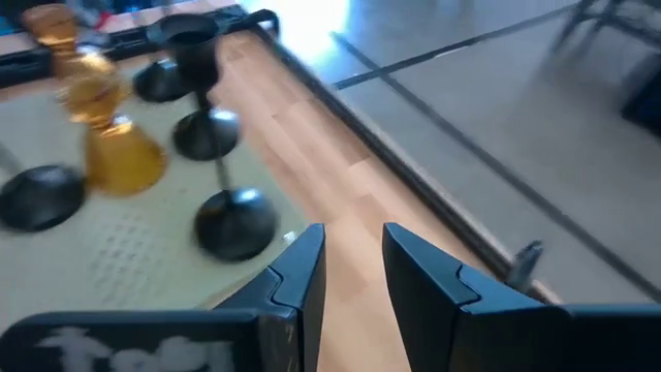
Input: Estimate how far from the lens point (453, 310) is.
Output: 6.1 cm.
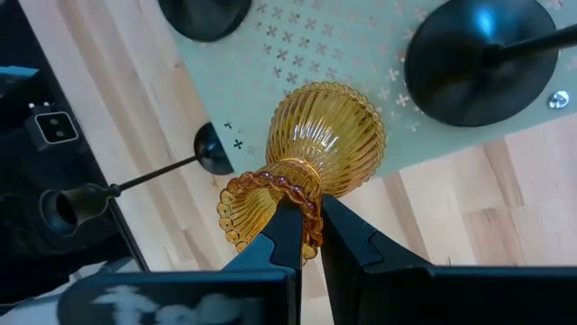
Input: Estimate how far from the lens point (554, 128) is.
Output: 26.2 cm.
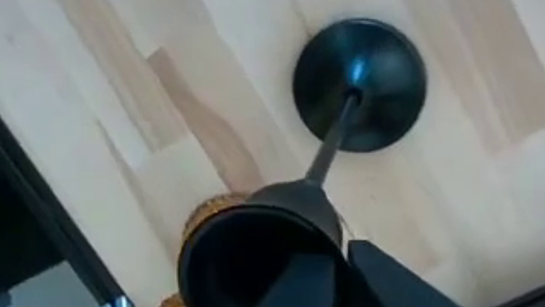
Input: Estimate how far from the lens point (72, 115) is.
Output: 32.8 cm.
